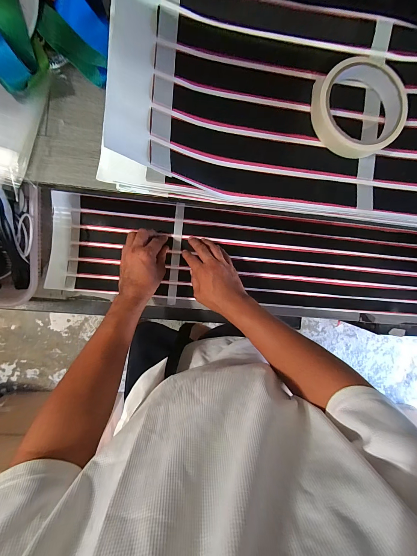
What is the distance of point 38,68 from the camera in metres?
0.234

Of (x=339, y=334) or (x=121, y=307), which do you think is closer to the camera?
(x=121, y=307)

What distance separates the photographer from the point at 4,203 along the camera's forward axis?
45.5 centimetres

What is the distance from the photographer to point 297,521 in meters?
0.204

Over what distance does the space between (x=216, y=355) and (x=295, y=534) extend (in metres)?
0.319

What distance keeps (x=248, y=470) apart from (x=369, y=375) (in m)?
1.645

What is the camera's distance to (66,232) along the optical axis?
20.84 inches

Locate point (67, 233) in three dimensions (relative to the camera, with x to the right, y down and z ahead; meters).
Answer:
(-0.303, -0.097, 0.530)

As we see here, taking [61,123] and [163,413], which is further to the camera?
[163,413]

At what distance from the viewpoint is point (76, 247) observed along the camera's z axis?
1.763 feet

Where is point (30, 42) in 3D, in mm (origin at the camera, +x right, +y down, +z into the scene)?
(-165, -218, 223)

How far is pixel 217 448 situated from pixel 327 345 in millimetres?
1384

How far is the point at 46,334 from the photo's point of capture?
132.6 cm

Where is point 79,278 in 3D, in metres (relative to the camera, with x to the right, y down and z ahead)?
(-0.282, 0.001, 0.542)

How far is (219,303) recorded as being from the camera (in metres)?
0.461

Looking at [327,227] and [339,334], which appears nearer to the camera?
[327,227]

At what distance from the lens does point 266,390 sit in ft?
1.040

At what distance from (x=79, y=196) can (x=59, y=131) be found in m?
0.292

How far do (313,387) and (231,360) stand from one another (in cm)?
16.8

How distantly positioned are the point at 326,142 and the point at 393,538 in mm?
336

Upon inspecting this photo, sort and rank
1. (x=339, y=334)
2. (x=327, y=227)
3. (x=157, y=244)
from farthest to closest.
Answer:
(x=339, y=334), (x=327, y=227), (x=157, y=244)

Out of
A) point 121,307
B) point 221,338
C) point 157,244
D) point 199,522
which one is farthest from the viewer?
point 221,338

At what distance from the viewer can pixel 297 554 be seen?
0.182 meters
